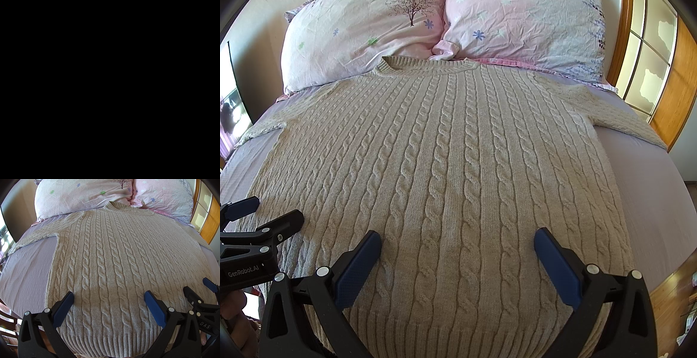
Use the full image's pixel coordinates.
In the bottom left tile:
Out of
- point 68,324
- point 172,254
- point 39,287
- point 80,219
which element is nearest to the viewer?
point 68,324

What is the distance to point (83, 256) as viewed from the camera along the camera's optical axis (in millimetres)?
151

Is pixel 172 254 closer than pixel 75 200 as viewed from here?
Yes

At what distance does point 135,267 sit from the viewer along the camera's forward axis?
0.448 ft

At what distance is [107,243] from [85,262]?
60 millimetres

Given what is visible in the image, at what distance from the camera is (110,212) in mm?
259

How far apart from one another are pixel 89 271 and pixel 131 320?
97 millimetres

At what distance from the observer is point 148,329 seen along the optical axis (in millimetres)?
84

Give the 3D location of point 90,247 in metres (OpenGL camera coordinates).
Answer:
(-0.039, 0.045, -0.163)

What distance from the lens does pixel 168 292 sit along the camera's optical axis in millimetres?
110

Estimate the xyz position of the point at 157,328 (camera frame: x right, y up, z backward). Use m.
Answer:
(0.067, -0.083, -0.082)

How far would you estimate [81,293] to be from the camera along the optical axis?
11.5cm

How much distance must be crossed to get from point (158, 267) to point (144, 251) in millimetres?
43

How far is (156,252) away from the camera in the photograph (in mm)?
153

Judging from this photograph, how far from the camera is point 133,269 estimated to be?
0.440 ft

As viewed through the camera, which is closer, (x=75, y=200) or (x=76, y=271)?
(x=76, y=271)

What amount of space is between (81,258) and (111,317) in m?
0.110

